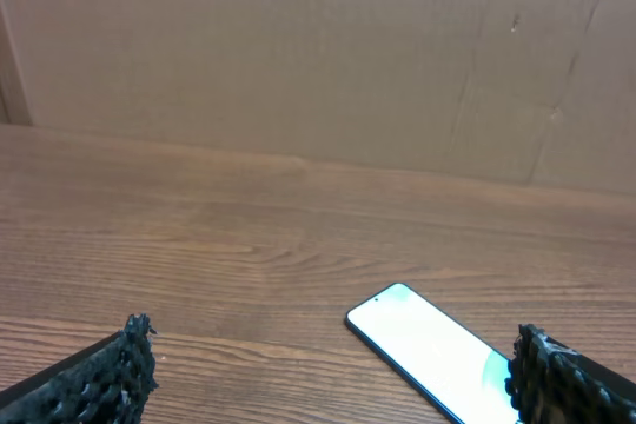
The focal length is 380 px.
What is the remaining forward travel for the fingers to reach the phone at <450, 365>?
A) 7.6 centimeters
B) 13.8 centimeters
B)
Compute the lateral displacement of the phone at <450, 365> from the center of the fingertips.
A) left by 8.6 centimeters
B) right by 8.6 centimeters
B)
